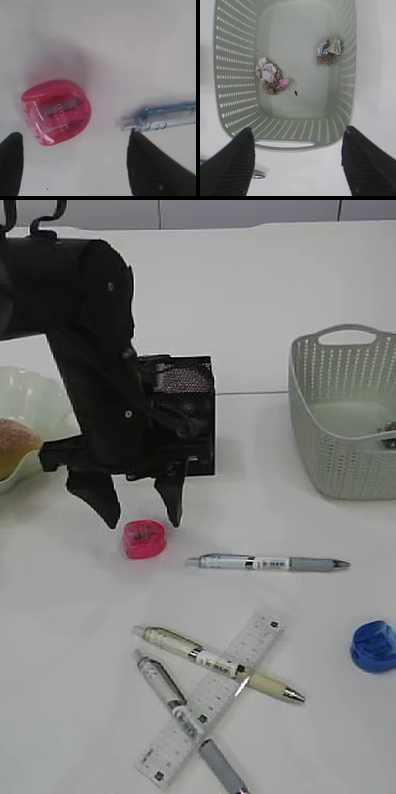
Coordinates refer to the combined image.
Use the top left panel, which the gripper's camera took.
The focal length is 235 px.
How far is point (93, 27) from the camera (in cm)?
14.2
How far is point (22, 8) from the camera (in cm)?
13.3
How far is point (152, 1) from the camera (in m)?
0.14
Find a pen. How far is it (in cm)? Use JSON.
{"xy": [171, 116], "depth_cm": 16.3}
